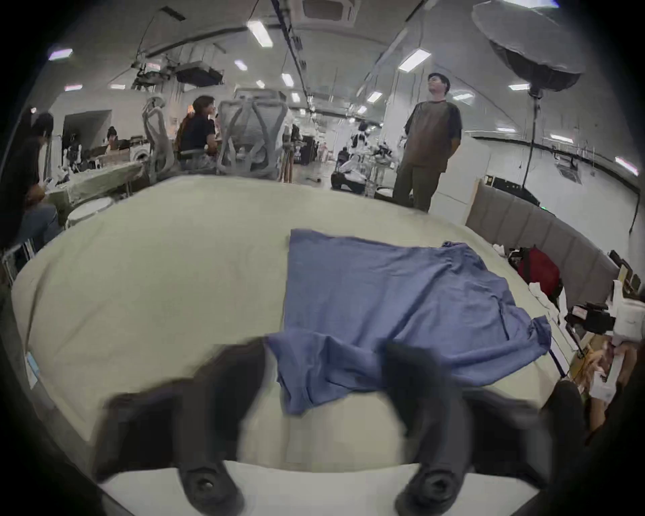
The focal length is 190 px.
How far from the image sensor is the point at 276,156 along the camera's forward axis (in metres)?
1.255

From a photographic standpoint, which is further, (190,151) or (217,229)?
(190,151)

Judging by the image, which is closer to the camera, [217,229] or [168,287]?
[168,287]

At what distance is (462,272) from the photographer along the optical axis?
44.2 cm

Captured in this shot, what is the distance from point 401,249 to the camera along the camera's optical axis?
0.470 meters

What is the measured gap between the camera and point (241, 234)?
0.388 meters

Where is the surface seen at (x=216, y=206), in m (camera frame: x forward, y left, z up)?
(0.513, 0.326, 0.158)

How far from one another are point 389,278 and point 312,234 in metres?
0.191

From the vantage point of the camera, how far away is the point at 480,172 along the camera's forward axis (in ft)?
7.981

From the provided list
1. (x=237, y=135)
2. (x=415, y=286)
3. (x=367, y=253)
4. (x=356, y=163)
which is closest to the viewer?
(x=415, y=286)

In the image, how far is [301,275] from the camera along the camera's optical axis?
0.999 feet

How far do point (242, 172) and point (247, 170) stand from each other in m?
0.041

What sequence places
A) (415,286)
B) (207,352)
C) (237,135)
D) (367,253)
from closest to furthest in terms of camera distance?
(207,352) → (415,286) → (367,253) → (237,135)

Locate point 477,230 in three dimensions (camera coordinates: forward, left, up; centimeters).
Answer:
(102.2, -105.3, 18.8)

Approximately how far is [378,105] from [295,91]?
322.7cm

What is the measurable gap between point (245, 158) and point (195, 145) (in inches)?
23.34

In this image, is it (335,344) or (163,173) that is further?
(163,173)

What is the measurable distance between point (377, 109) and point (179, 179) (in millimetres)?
7258

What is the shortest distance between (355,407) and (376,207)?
0.840 m

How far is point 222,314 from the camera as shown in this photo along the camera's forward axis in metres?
0.208

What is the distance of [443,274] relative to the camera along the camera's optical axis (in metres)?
0.397

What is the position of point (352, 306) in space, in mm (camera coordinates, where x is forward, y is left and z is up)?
(267, -42, -68)

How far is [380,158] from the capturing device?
3.168 meters
